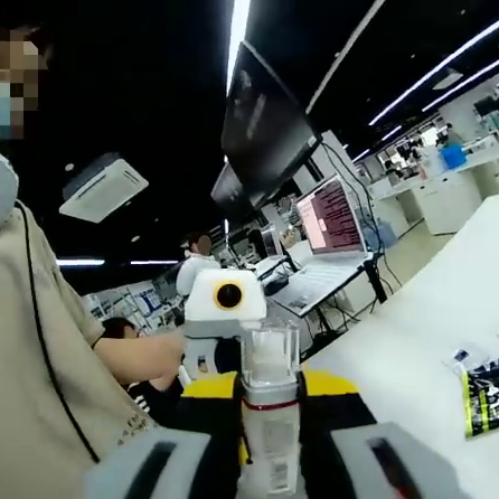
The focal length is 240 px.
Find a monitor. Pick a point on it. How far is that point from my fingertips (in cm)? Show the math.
Where the fingertips would meet: at (290, 363), depth: about 12.8 cm
Monitor: at (330, 223), depth: about 69.3 cm
Ahead = object depth - fingertip depth = 69.3 - 12.8 = 56.5 cm
Right of the fingertips: about 16.9 cm
Down from the fingertips: about -19.2 cm
Total distance = sqrt(ahead^2 + right^2 + down^2) = sqrt(56.5^2 + 16.9^2 + (-19.2)^2) = 62.0 cm
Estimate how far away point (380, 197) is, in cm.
322.3
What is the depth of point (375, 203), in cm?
335.3
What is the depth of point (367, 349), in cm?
45.6
